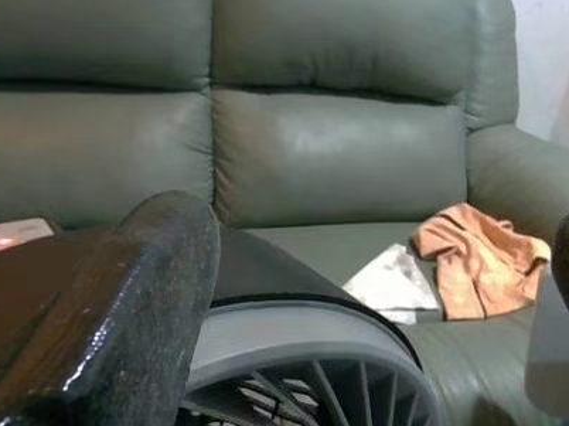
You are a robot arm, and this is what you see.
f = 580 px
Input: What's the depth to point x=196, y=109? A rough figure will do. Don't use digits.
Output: ninety-eight centimetres
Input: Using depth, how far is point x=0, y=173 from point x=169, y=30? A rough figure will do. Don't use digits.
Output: thirty-three centimetres
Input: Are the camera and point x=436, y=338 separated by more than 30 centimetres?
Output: yes
